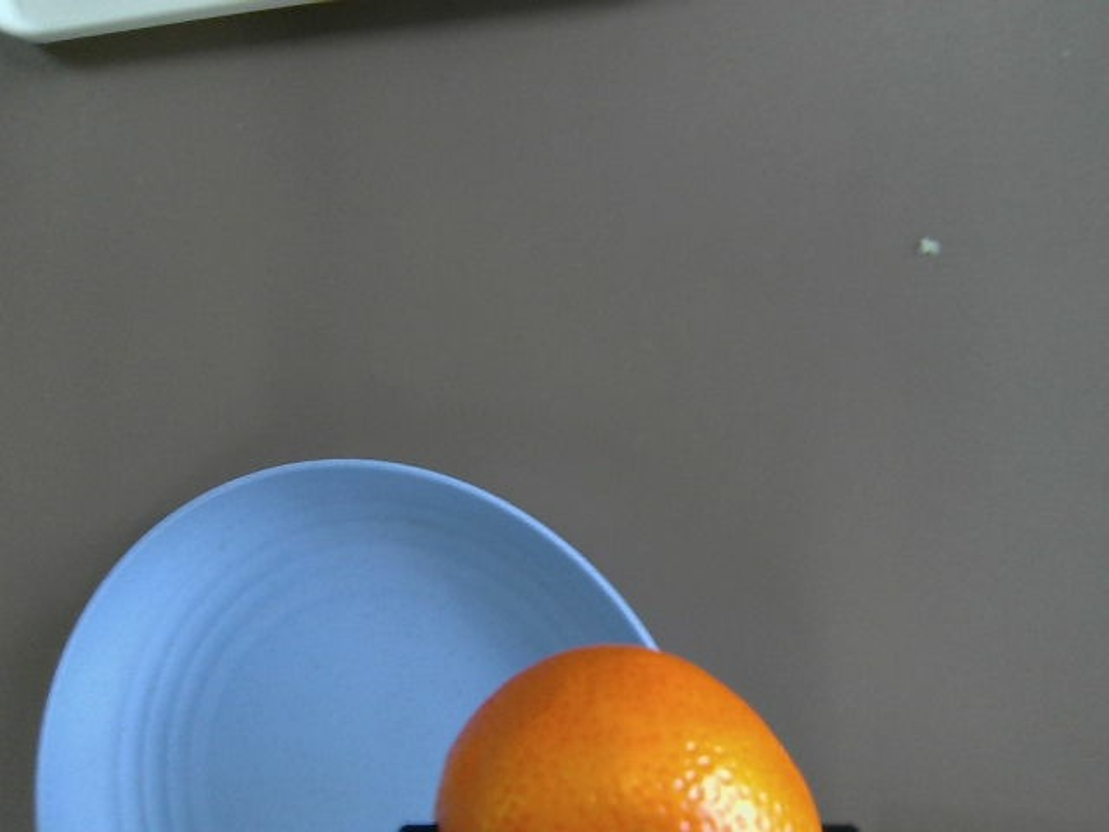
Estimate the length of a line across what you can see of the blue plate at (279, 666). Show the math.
Physical span: about 17.3 cm
Opposite edges: (68, 646), (576, 646)
Span in the image = 576 - 68 = 508 px
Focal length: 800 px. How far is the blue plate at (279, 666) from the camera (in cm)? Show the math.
Distance from the camera = focal length * physical span / span in the image = 800 * 17.3 / 508 = 27.2 cm
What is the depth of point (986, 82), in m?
0.247
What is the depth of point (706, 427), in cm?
26.1
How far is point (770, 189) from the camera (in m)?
0.260
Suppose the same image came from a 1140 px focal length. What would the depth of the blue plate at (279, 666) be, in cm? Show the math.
Distance from the camera = focal length * physical span / span in the image = 1140 * 17.3 / 508 = 38.8 cm
